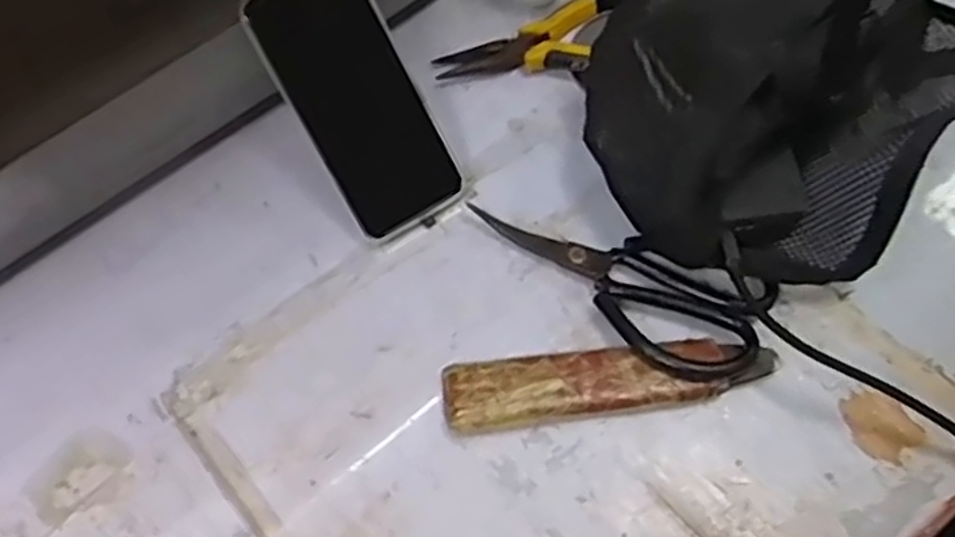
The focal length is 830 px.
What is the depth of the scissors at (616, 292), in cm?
50.4
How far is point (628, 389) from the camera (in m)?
0.467
